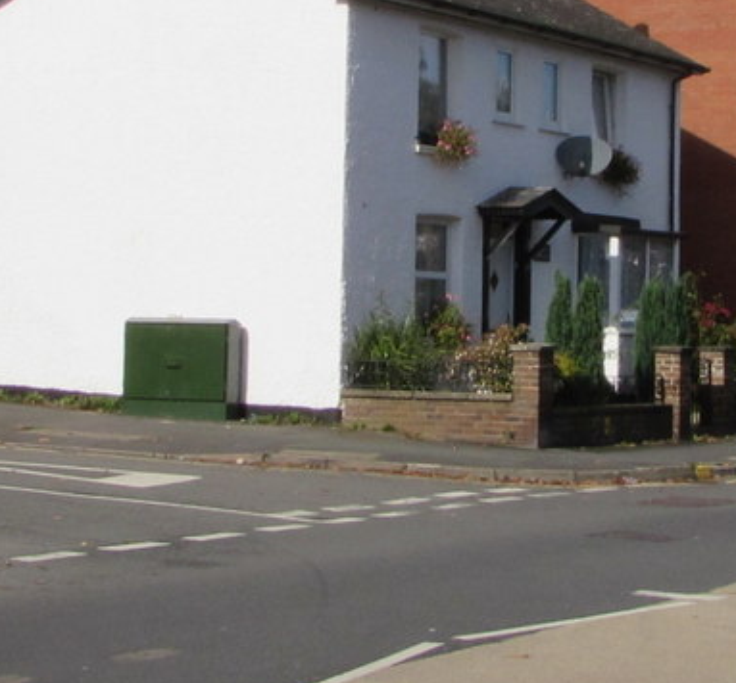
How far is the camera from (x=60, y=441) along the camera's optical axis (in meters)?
20.5

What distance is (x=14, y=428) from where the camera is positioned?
70.6 ft

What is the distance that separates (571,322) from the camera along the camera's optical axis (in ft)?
73.7

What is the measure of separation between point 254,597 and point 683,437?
523 inches

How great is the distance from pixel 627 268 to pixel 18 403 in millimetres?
10078

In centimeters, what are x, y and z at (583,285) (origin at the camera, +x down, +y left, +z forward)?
(-72, -279, 2273)

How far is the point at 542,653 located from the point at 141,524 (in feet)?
18.7

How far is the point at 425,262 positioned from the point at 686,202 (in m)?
12.1

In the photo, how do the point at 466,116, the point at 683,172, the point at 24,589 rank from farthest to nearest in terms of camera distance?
the point at 683,172
the point at 466,116
the point at 24,589

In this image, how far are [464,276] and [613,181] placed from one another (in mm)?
4309

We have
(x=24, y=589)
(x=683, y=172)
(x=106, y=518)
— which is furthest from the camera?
(x=683, y=172)

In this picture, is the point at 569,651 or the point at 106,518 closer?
the point at 569,651

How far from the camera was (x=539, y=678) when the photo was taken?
26.8 feet

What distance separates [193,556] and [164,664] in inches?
141

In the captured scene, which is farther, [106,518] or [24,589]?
[106,518]

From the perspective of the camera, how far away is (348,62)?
2288 cm

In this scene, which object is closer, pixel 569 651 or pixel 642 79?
pixel 569 651

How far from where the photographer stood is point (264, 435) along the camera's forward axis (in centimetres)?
2120

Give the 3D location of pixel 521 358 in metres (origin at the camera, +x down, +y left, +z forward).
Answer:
(0.21, -1.82, 20.78)

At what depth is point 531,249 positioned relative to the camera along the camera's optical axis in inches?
1034

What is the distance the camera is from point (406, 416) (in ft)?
71.4

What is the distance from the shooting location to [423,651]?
29.2ft

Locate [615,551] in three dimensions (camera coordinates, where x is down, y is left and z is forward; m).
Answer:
(1.52, -1.80, 12.74)
